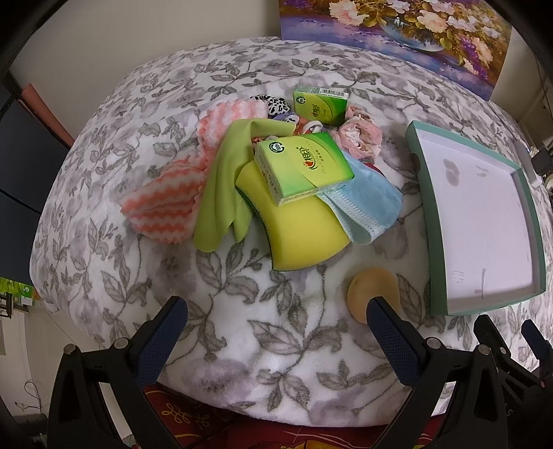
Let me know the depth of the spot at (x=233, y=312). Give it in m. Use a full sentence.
In this image, the depth of the spot at (x=233, y=312) is roughly 0.182 m.
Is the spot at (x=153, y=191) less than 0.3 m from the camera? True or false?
true
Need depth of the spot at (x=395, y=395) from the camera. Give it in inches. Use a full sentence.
The z-distance from the camera to the spot at (x=395, y=395) is 5.5 in.
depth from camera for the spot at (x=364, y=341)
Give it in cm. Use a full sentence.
The camera sees the spot at (x=364, y=341) at a depth of 16.2 cm.
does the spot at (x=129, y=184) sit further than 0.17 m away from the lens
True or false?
true
